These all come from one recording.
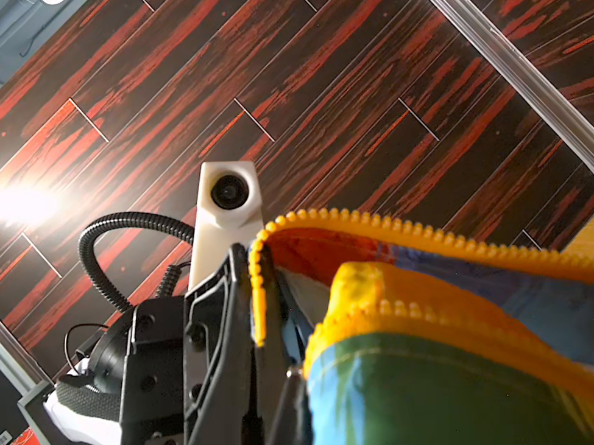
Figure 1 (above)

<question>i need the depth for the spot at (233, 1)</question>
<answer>about 75.8 cm</answer>
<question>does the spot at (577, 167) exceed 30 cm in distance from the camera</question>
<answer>yes</answer>
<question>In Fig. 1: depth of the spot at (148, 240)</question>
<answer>about 79.6 cm</answer>
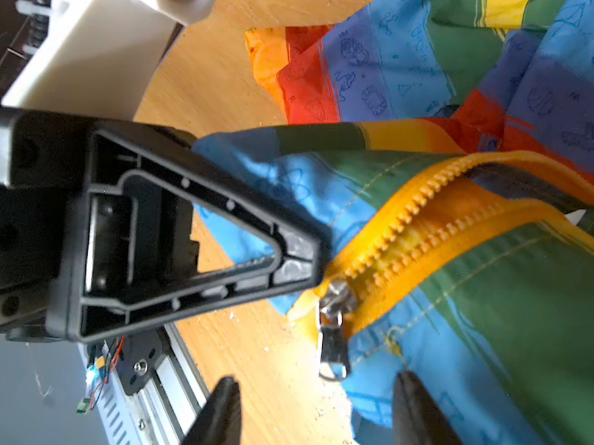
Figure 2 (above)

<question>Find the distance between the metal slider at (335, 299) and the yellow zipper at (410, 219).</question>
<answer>about 3.2 cm</answer>
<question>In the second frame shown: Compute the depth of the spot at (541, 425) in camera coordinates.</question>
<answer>about 10.5 cm</answer>
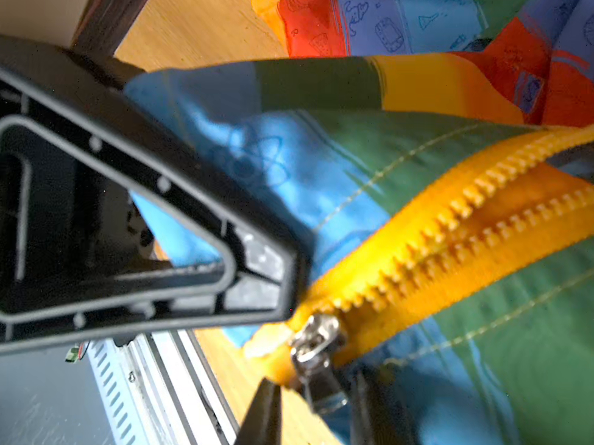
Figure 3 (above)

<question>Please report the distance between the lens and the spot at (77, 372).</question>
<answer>about 48.5 cm</answer>
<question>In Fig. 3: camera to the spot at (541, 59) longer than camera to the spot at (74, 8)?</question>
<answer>yes</answer>
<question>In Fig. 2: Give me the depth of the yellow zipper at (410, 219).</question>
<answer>about 12.2 cm</answer>
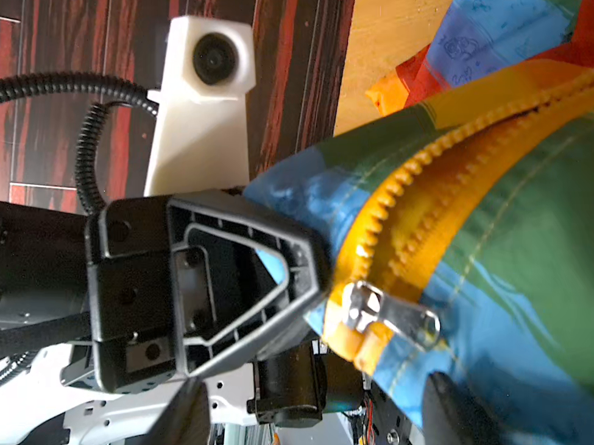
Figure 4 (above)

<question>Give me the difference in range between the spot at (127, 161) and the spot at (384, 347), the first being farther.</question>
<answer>about 57.5 cm</answer>
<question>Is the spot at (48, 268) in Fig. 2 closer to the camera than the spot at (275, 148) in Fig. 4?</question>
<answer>yes</answer>
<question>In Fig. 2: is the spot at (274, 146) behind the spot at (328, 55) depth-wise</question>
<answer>no</answer>
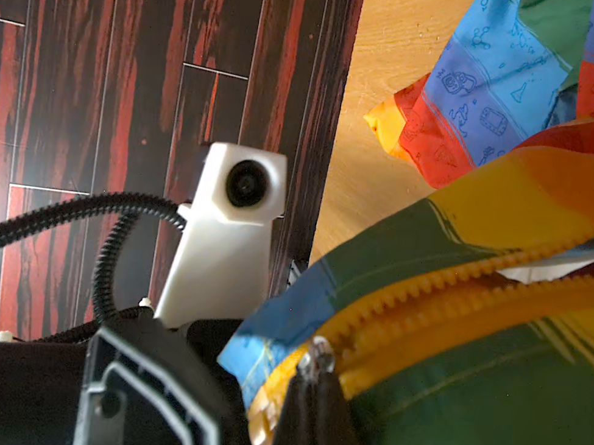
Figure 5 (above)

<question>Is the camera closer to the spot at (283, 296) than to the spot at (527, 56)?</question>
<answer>yes</answer>
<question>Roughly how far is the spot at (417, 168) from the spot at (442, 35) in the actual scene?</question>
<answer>about 14.7 cm</answer>
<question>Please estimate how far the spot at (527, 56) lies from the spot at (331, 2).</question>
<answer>about 47.3 cm</answer>
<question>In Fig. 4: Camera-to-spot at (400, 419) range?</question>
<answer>about 47.0 cm</answer>
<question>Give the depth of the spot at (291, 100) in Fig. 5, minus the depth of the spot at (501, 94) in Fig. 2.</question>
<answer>44.8 cm</answer>
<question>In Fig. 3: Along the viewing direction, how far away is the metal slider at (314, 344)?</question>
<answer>about 8.5 cm</answer>
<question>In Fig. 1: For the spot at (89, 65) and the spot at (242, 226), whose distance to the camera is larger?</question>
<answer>the spot at (89, 65)</answer>
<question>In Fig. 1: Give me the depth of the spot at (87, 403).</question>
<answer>about 38.9 cm</answer>
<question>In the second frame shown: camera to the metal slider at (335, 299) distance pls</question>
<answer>about 12.6 cm</answer>
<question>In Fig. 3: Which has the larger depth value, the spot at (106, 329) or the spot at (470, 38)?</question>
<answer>the spot at (470, 38)</answer>
